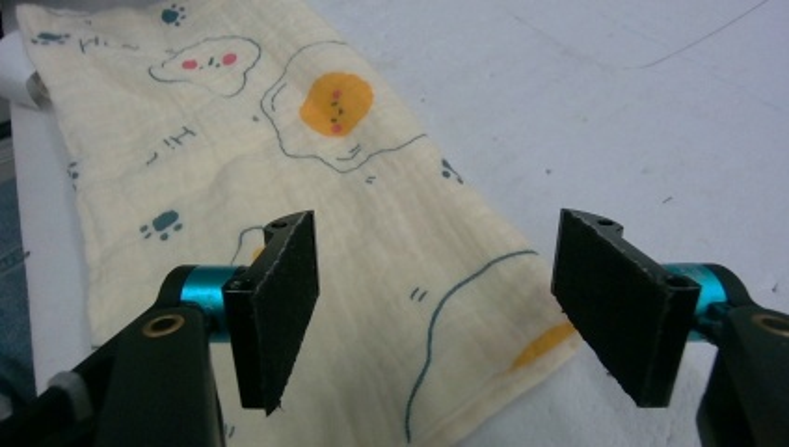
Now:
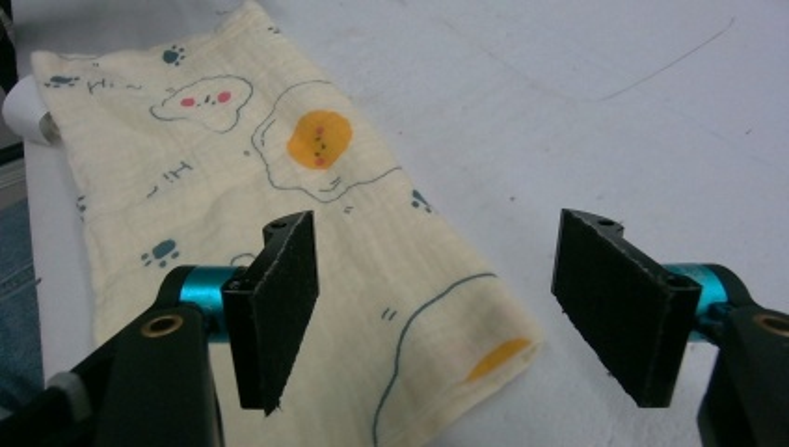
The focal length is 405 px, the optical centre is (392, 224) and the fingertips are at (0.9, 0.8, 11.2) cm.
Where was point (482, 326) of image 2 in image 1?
[525, 308]
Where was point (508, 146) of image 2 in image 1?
[542, 115]
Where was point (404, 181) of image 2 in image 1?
[432, 149]
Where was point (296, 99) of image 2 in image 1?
[310, 61]
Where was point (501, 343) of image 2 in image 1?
[548, 328]
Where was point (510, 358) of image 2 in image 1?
[559, 344]
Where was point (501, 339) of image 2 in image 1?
[548, 324]
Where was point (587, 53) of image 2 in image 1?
[623, 18]
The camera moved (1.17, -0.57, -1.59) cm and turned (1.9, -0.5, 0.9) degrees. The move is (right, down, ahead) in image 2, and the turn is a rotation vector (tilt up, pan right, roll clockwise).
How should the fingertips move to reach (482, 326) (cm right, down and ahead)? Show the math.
In image 1: (525, 308)
Lens distortion: small
With the camera's turn undone = (525, 308) rotated by (-1.9, 0.5, -0.9) degrees = (531, 320)
Disparity in x = 531 − 482 = 49 px
Pixels from centre = 531 − 392 = 139 px
Depth = (focal length × move right − pixels from centre × move ahead) / disparity = (405 × 1.17 − 139 × (-1.59)) / 49 = (473.85 − (-221.01)) / 49 = 694.86 / 49 = 14.2 cm
Right of the camera = (x − centre x) × depth / focal length = (482 − 392) × 14.2 / 405 = 3.2 cm
Down from the camera = (y − centre y) × depth / focal length = (326 − 224) × 14.2 / 405 = 3.6 cm
From the fingertips = (right, down, depth) − fingertips = (3.2, 3.6, 14.2) − (0.9, 0.8, 11.2) = (2.3, 2.8, 3.0) cm
Between the fingers? no
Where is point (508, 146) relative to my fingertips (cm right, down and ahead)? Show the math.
In image 1: (542, 115)
Lens distortion: small
With the camera's turn undone = (542, 115) rotated by (-1.9, 0.5, -0.9) degrees = (543, 127)
Disparity in x = 543 − 508 = 35 px
Pixels from centre = 543 − 392 = 151 px
Depth = (focal length × move right − pixels from centre × move ahead) / disparity = (405 × 1.17 − 151 × (-1.59)) / 35 = (473.85 − (-240.09)) / 35 = 713.94 / 35 = 20.4 cm
Right of the camera = (x − centre x) × depth / focal length = (508 − 392) × 20.4 / 405 = 5.8 cm
Down from the camera = (y − centre y) × depth / focal length = (146 − 224) × 20.4 / 405 = -3.9 cm
From the fingertips = (right, down, depth) − fingertips = (5.8, -3.9, 20.4) − (0.9, 0.8, 11.2) = (4.9, -4.7, 9.2) cm
Between the fingers? no
